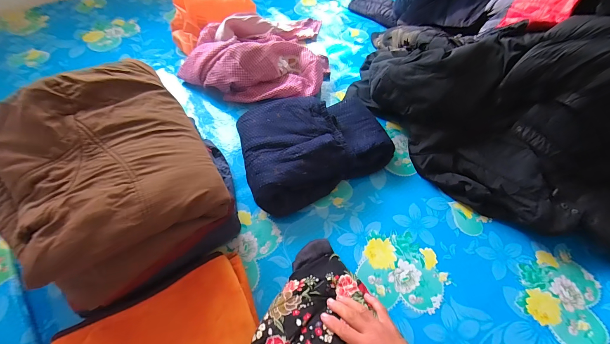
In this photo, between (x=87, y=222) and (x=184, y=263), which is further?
(x=184, y=263)

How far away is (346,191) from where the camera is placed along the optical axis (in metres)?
0.689

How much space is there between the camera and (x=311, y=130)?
26.21 inches

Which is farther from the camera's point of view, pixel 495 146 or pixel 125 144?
pixel 495 146

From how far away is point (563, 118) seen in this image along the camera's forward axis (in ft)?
1.862

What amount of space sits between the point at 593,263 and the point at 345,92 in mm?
718

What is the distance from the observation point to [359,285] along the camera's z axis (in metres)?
0.508

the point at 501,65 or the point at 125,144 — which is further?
the point at 501,65

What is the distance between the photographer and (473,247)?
62.1 centimetres

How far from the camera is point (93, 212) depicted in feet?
1.199

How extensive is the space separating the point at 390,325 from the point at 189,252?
0.381m

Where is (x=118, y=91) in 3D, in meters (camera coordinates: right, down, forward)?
(-0.320, -0.138, 0.472)

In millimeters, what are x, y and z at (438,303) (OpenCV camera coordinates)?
(269, 264, 555)

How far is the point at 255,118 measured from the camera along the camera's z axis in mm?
698

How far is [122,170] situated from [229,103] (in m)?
0.478

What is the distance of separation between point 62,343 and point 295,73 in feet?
2.728

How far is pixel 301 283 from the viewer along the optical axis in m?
0.495

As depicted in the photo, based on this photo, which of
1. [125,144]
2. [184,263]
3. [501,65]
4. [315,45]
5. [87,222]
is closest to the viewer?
[87,222]

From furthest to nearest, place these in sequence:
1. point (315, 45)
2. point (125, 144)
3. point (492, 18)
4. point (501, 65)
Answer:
point (315, 45)
point (492, 18)
point (501, 65)
point (125, 144)

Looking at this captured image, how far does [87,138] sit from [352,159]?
1.668 ft

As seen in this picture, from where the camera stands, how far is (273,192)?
602 millimetres

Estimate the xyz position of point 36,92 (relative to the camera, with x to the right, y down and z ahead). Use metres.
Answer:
(-0.396, -0.117, 0.407)

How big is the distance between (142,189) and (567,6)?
90.7 centimetres
